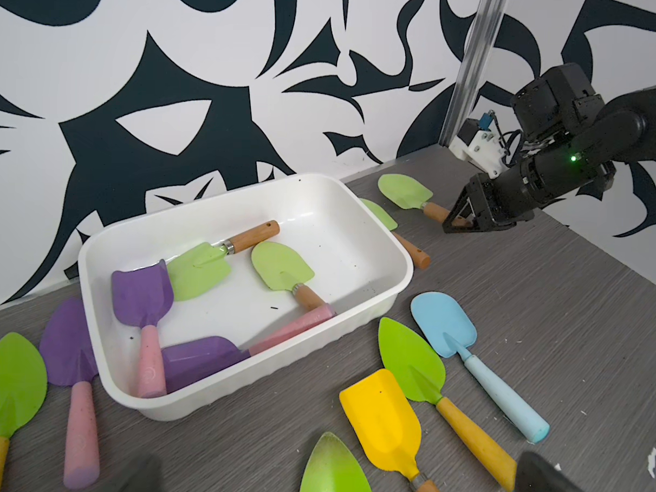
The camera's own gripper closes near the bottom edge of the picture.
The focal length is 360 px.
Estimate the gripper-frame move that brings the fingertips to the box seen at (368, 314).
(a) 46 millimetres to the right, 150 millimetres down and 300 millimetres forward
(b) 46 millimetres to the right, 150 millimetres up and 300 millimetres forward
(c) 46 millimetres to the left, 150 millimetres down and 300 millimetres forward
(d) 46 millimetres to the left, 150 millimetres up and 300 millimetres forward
(a)
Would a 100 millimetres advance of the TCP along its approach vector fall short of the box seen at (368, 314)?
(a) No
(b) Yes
(b)
